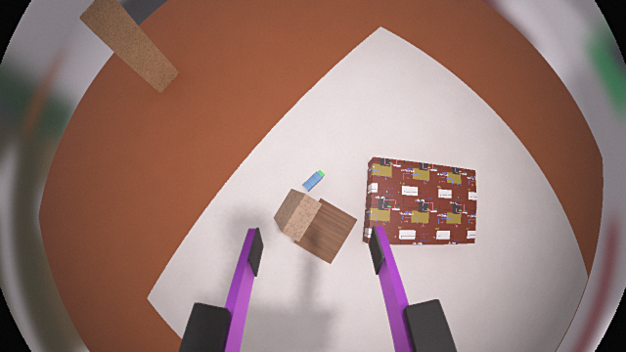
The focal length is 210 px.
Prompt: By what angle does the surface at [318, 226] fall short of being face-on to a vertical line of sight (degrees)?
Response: about 0°

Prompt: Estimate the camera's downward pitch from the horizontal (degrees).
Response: about 78°

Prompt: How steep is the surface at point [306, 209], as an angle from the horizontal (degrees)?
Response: about 24°

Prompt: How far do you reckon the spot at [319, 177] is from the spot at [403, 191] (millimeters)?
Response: about 161mm

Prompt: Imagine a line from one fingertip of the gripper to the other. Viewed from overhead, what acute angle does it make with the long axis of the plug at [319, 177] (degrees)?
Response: about 43°

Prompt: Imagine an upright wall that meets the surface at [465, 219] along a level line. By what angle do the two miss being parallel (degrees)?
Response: about 90°

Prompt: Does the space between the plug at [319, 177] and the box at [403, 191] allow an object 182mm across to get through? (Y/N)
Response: N

